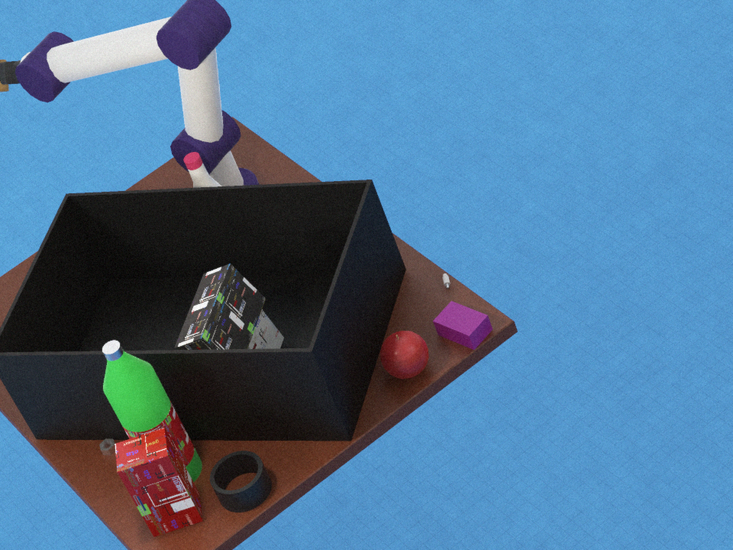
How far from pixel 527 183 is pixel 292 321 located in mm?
1458

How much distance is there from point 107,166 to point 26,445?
98.6 centimetres

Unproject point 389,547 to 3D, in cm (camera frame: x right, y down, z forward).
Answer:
(4.9, 56.8, 428.6)

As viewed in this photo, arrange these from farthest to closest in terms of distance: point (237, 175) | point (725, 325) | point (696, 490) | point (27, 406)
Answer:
point (725, 325), point (696, 490), point (237, 175), point (27, 406)

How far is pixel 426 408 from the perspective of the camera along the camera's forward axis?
4541 millimetres

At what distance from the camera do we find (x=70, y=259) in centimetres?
374.2

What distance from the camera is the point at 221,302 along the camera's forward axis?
3.429 m

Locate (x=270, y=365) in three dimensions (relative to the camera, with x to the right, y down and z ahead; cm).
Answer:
(-15.5, 14.6, 331.5)

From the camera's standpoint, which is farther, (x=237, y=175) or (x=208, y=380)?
(x=237, y=175)

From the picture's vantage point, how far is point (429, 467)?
4414 mm

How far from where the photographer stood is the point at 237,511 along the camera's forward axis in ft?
11.039

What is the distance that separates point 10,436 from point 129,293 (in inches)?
45.42

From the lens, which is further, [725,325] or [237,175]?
[725,325]

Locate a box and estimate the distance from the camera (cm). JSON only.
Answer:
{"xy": [158, 482], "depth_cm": 329.9}

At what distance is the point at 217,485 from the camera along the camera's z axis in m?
3.356

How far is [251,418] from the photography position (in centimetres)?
343.1

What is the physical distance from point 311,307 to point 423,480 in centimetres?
84.8

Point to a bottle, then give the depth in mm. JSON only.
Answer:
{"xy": [144, 402], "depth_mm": 3302}

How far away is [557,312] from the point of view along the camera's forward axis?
4.637m
